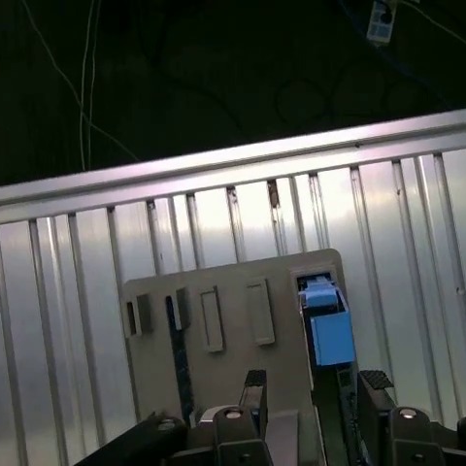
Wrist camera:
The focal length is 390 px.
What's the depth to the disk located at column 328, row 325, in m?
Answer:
0.203
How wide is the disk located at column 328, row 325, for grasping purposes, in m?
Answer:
0.022
